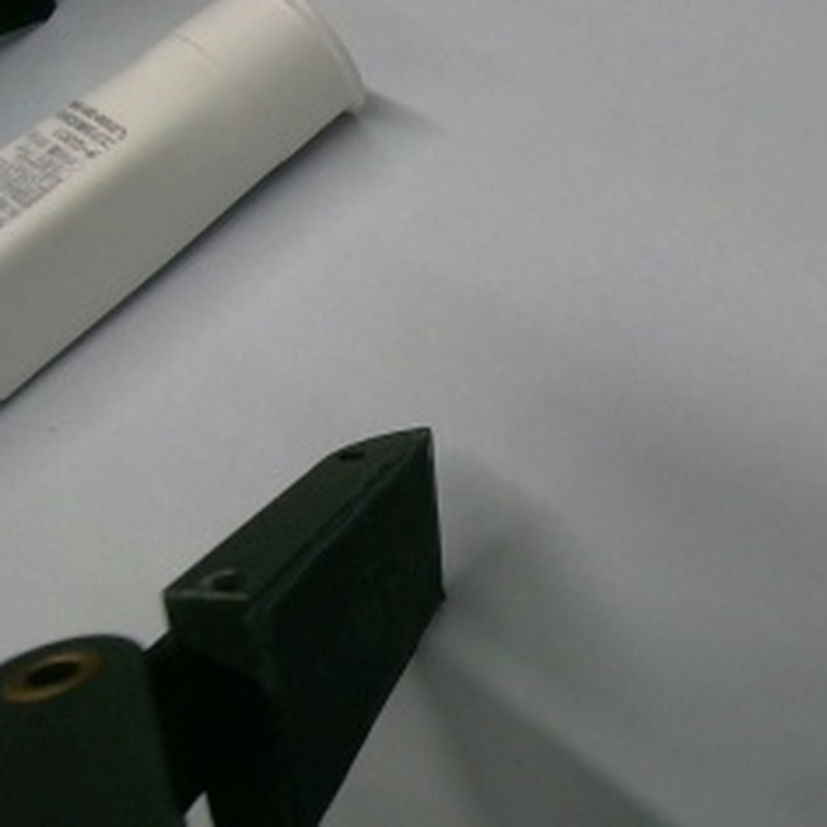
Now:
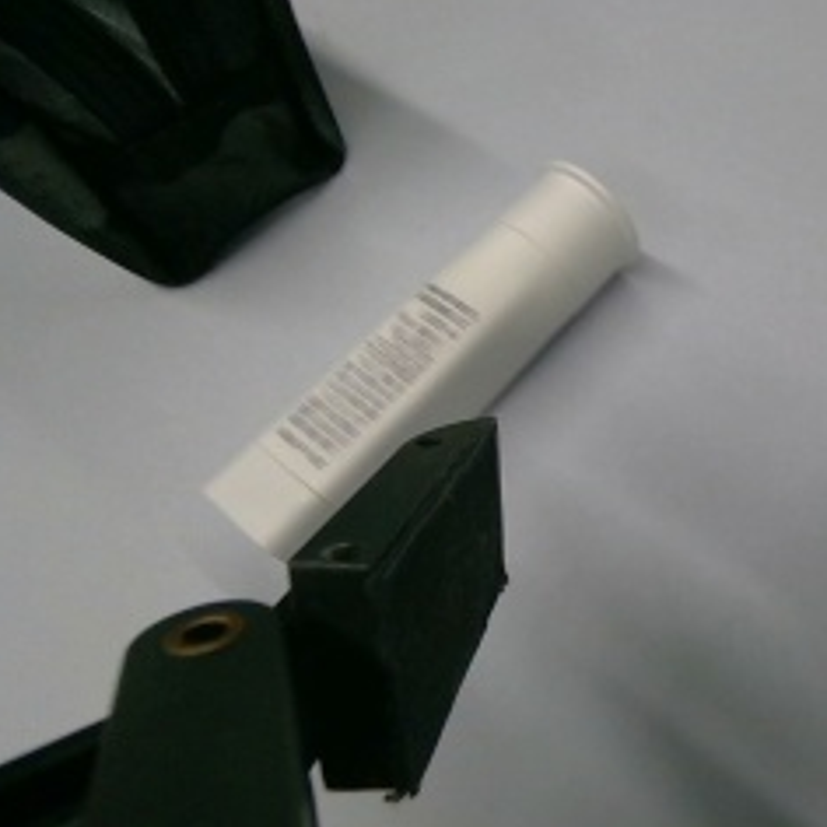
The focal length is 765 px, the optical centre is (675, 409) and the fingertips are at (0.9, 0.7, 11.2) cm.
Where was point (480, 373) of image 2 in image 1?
[137, 204]
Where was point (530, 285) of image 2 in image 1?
[200, 105]
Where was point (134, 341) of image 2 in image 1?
out of view
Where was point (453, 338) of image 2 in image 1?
[91, 157]
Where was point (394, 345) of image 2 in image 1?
[15, 166]
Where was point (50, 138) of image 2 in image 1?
out of view
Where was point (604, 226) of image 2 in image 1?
[308, 49]
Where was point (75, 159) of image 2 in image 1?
out of view
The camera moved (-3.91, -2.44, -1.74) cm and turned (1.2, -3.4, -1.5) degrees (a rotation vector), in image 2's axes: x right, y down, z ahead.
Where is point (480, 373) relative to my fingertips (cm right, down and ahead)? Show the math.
Same point in image 1: (137, 204)
Lens distortion: small
Without the rotation = (137, 204) rotated by (-1.2, 3.4, 1.5) degrees = (210, 216)
Disparity in x = 210 - 480 = -270 px
Pixels from centre = 210 - 675 = -465 px
Depth = (focal length · move right - pixels from centre · move ahead) / disparity = (765 · (-3.91) - (-465) · (-1.74)) / (-270) = (-2991.15 - 809.1) / (-270) = -3800.25 / (-270) = 14.1 cm
Right of the camera = (x - centre x) · depth / focal length = (480 - 675) · 14.1 / 765 = -3.6 cm
Down from the camera = (y - centre y) · depth / focal length = (373 - 409) · 14.1 / 765 = -0.7 cm
Offset = (right, down, depth) - fingertips = (-3.6, -0.7, 14.1) - (0.9, 0.7, 11.2) = (-4.5, -1.4, 2.9) cm
Between the fingers? no
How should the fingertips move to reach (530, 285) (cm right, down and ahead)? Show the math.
Same point in image 1: (200, 105)
Lens distortion: small
Without the rotation = (200, 105) rotated by (-1.2, 3.4, 1.5) degrees = (272, 122)
Disparity in x = 272 - 530 = -258 px
Pixels from centre = 272 - 675 = -403 px
Depth = (focal length · move right - pixels from centre · move ahead) / disparity = (765 · (-3.91) - (-403) · (-1.74)) / (-258) = (-2991.15 - 701.22) / (-258) = -3692.37 / (-258) = 14.3 cm
Right of the camera = (x - centre x) · depth / focal length = (530 - 675) · 14.3 / 765 = -2.7 cm
Down from the camera = (y - centre y) · depth / focal length = (285 - 409) · 14.3 / 765 = -2.3 cm
Offset = (right, down, depth) - fingertips = (-2.7, -2.3, 14.3) - (0.9, 0.7, 11.2) = (-3.6, -3.0, 3.1) cm
Between the fingers? no
